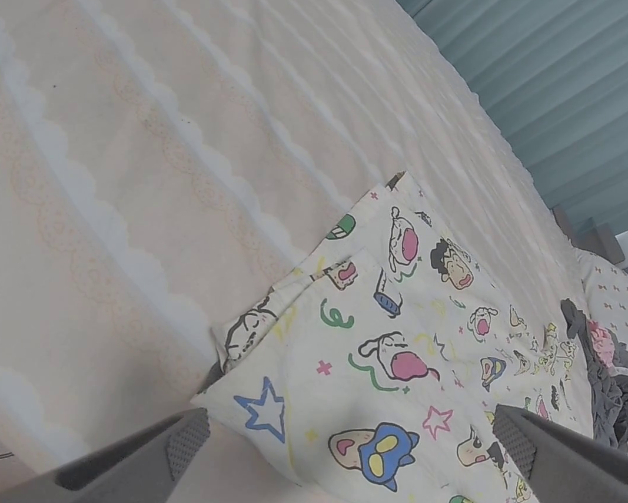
(1) the surface at <350, 184> or the surface at <561, 290> nearer to camera
Solution: The surface at <350, 184>, it seems.
(2) Is the gap between the camera and the surface at <489, 272> smaller than 24 centimeters?
Solution: no
(3) How far away does the surface at <240, 333> sit from the point where this was shot in centimeters? Roughly is fine.
Solution: The camera is 14 centimeters from the surface at <240, 333>.
